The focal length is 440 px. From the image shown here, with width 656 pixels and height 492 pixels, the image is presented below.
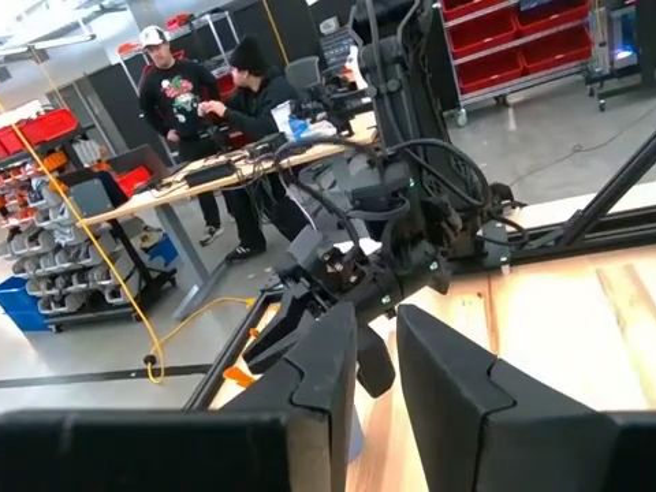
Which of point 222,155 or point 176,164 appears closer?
point 222,155

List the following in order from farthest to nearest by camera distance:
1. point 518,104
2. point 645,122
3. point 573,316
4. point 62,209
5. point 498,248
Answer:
point 518,104
point 645,122
point 62,209
point 498,248
point 573,316

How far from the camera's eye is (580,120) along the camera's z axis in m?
3.353

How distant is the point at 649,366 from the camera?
0.432m

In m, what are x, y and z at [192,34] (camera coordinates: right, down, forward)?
(-1.418, -2.207, 4.643)

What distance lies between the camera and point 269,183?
239.1 cm

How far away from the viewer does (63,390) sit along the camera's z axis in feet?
8.516

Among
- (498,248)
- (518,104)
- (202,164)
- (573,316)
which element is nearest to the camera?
(573,316)

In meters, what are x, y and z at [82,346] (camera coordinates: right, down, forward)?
(-1.665, 0.682, 3.013)

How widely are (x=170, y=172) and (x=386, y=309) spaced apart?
2641 millimetres

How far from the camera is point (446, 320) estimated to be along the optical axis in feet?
1.991

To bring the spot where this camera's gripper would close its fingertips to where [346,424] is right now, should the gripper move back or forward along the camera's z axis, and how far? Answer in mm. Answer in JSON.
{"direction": "back", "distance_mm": 28}

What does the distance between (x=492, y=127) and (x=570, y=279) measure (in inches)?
146.72

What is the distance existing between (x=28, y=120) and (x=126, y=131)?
8.661 feet

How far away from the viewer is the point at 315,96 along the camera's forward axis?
7.071 ft

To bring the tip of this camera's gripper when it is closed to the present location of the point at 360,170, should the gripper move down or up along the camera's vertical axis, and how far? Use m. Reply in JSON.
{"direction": "up", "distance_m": 0.092}

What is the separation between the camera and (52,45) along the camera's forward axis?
461.0 centimetres

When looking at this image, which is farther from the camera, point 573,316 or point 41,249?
point 41,249

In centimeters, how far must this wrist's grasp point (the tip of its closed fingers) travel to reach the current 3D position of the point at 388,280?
30.2

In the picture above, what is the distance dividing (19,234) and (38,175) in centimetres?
65.6

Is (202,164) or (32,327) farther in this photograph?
(32,327)

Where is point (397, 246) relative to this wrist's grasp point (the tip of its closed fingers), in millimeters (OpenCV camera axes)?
(53, -19, 308)

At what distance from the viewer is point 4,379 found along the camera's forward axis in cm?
298.0

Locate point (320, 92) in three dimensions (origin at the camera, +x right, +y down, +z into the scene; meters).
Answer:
(-0.035, -0.752, 2.169)

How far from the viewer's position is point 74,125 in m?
2.747

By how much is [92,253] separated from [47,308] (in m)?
0.825

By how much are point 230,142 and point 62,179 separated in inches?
38.45
